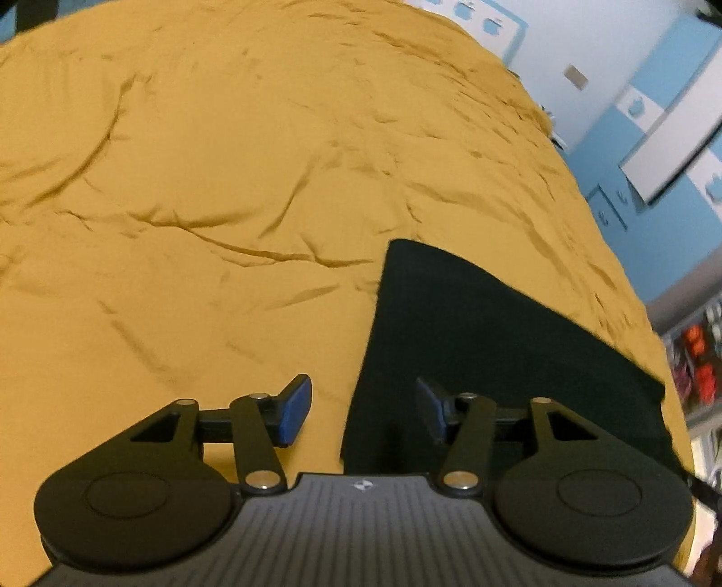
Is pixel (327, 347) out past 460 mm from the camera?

No.

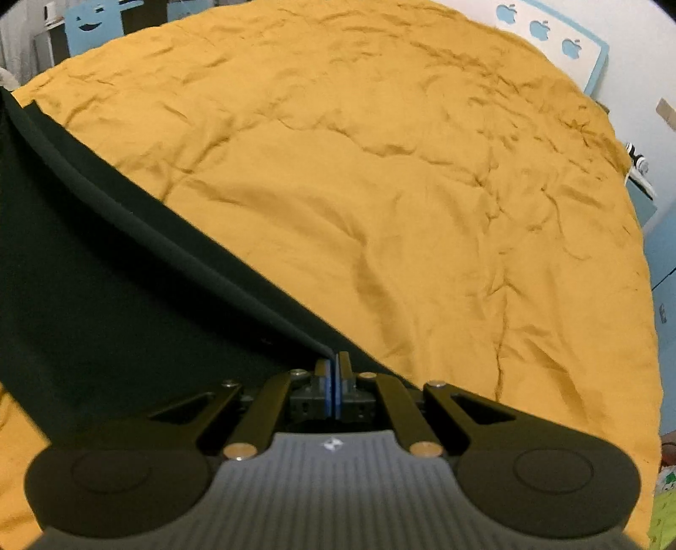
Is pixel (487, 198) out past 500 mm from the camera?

No.

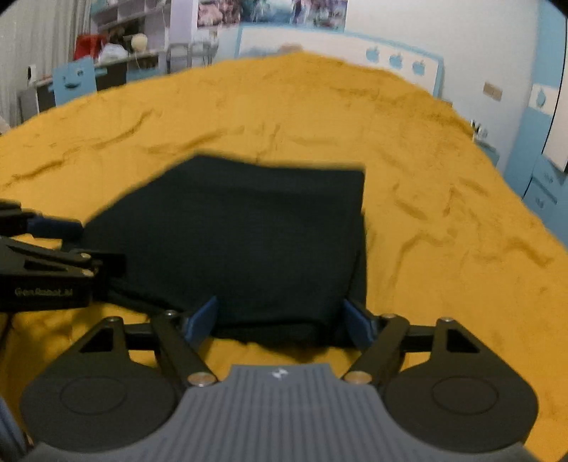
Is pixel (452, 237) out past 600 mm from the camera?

No.

